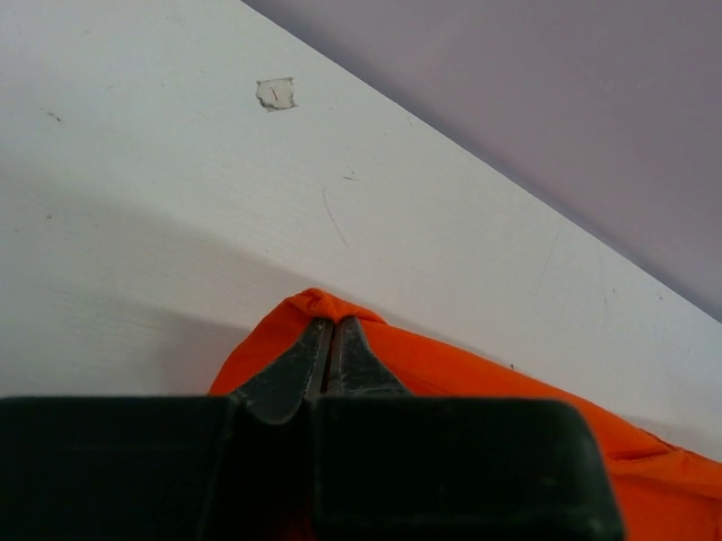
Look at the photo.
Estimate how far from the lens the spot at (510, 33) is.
0.283 m
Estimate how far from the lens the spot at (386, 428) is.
0.033 m
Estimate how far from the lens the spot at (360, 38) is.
0.306 m
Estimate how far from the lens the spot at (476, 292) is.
0.346 m
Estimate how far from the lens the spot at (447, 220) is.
0.343 m
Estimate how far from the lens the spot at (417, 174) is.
0.335 m
